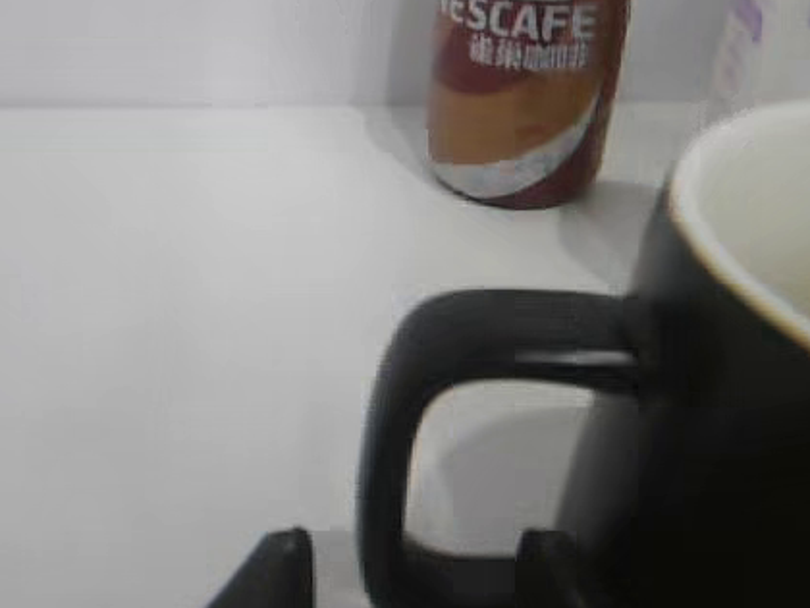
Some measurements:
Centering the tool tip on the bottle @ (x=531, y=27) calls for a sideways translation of 0.034 meters right.
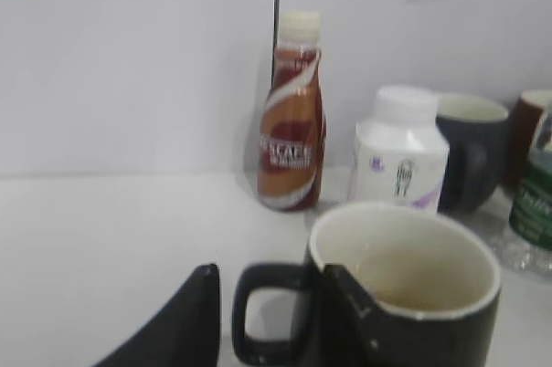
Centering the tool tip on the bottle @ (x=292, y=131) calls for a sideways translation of 0.023 meters right.
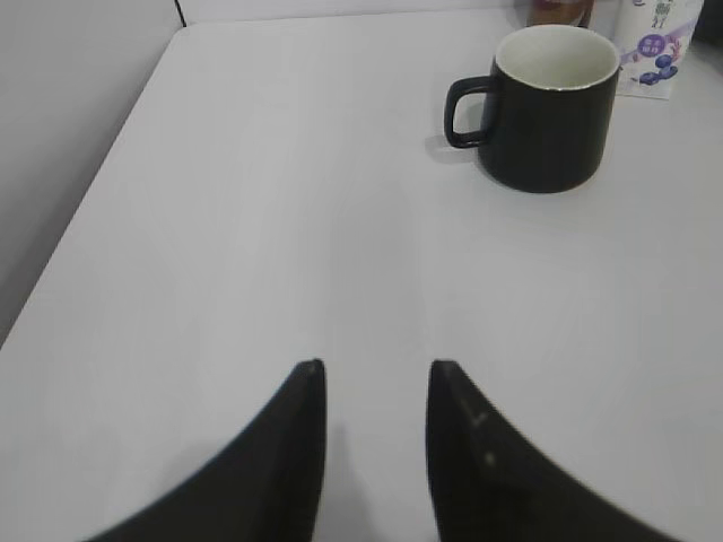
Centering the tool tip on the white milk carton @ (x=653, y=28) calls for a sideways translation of 0.219 meters right.
